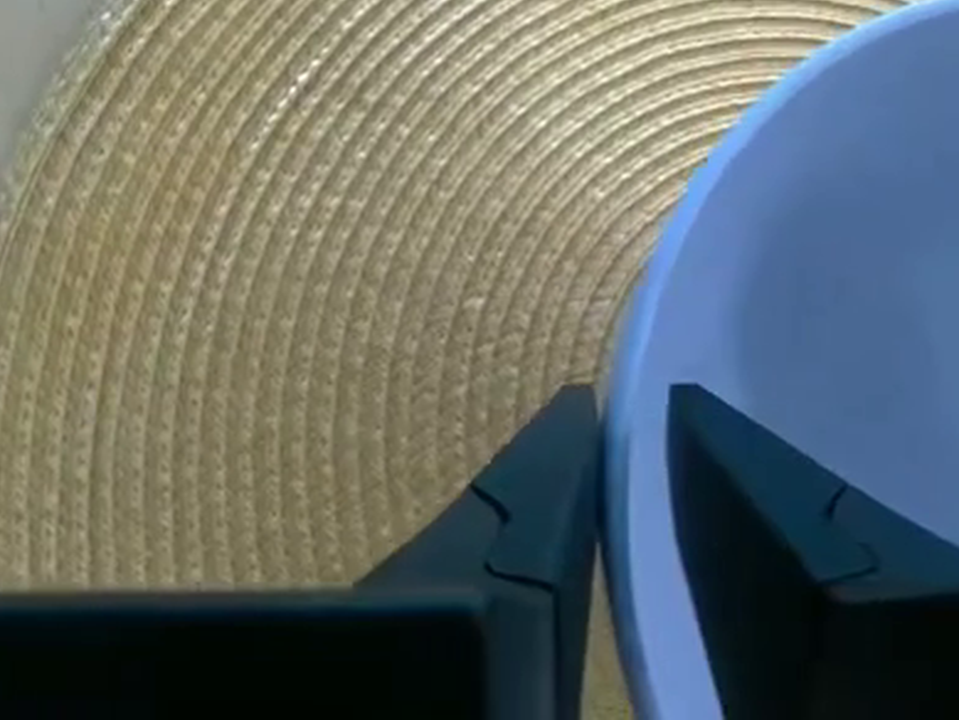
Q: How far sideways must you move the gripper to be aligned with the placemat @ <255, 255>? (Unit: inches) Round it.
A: 3 inches left.
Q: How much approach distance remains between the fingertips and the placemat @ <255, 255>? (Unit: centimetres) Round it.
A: 6 centimetres.
